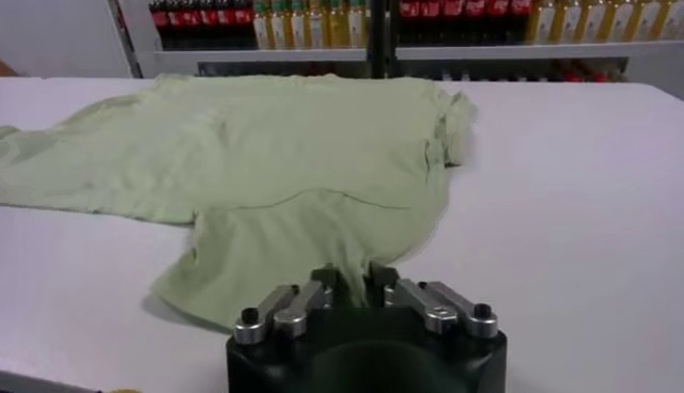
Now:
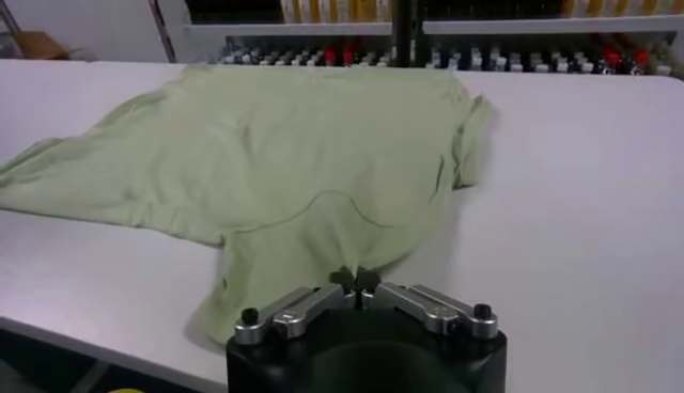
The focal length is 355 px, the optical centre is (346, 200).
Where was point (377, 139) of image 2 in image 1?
[360, 130]
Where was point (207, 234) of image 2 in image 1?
[177, 215]
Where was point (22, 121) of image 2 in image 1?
out of view
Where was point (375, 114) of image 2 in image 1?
[356, 111]
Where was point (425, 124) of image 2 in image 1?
[407, 117]
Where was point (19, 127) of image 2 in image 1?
out of view
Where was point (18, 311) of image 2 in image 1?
out of view
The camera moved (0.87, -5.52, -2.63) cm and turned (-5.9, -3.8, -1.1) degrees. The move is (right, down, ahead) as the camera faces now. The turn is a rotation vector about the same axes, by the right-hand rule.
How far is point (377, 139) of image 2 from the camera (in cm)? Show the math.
Same point in image 1: (360, 130)
Lens distortion: small
Without the rotation = (360, 130) rotated by (5.9, 3.8, 1.1) degrees = (386, 91)
Parallax in y = 91 - 139 = -48 px
Pixels from centre = 91 - 200 = -109 px
Depth = (focal length · move down - pixels from centre · move ahead) / parallax = (355 · (-5.52) - (-109) · (-2.63)) / (-48) = (-1959.6 - 286.67) / (-48) = -2246.27 / (-48) = 46.8 cm
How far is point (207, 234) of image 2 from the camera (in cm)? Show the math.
Same point in image 1: (177, 215)
Lens distortion: small
Without the rotation = (177, 215) rotated by (5.9, 3.8, 1.1) degrees = (205, 176)
Parallax in y = 176 - 234 = -58 px
Pixels from centre = 176 - 200 = -24 px
Depth = (focal length · move down - pixels from centre · move ahead) / parallax = (355 · (-5.52) - (-24) · (-2.63)) / (-58) = (-1959.6 - 63.12) / (-58) = -2022.72 / (-58) = 34.9 cm
